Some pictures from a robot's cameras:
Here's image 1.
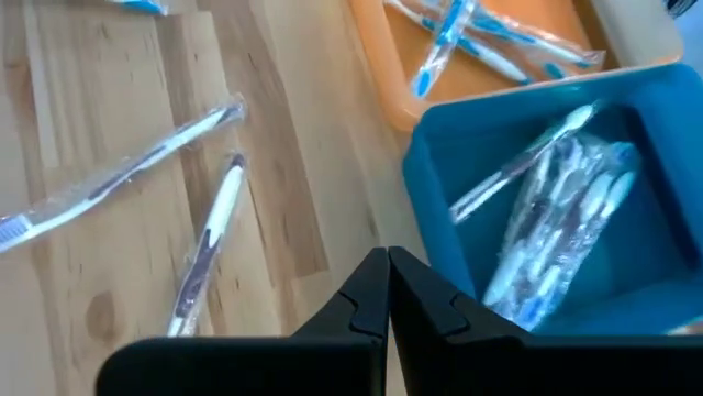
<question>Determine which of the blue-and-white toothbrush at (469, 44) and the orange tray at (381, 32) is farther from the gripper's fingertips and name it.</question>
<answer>blue-and-white toothbrush</answer>
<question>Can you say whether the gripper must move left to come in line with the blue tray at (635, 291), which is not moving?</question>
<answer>No.</answer>
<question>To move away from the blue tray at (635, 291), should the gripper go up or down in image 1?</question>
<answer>up</answer>
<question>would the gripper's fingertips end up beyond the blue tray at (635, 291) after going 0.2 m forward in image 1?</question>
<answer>Yes.</answer>
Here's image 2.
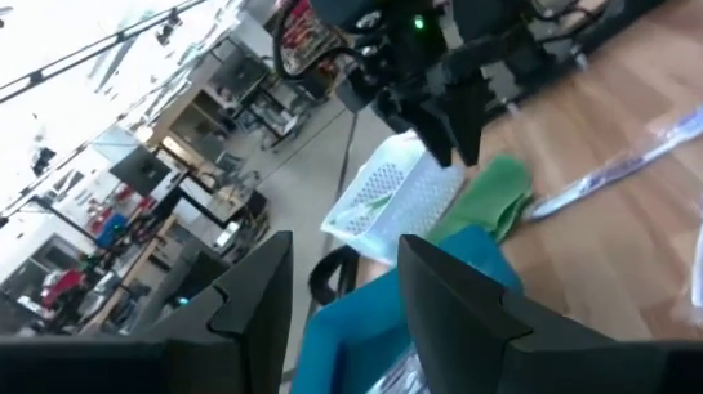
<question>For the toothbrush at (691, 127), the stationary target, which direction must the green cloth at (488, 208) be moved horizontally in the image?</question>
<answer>right</answer>
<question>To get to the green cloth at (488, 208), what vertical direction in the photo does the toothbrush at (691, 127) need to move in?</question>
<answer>down</answer>
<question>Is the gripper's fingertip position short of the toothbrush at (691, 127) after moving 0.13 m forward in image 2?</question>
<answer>Yes.</answer>
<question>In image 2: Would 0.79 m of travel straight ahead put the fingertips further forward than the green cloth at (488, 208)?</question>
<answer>Yes.</answer>
